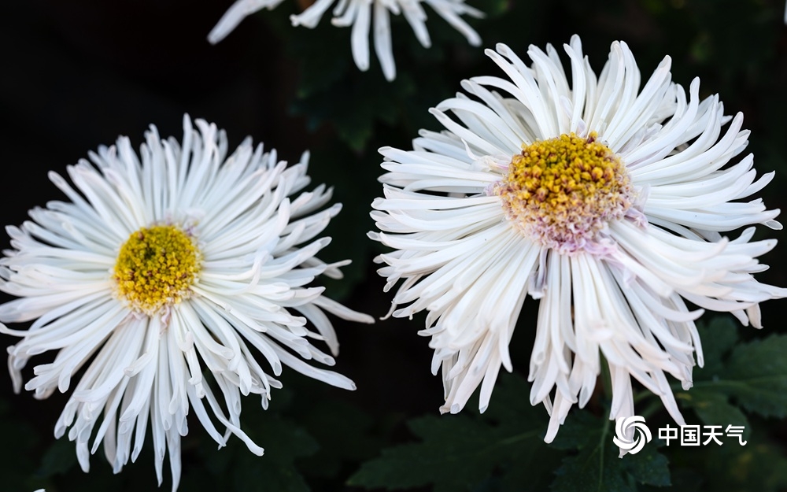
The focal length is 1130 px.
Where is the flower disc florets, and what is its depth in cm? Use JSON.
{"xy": [565, 191], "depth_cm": 21.0}
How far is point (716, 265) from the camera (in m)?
0.20
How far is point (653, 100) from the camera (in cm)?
21.8
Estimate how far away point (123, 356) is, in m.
0.23
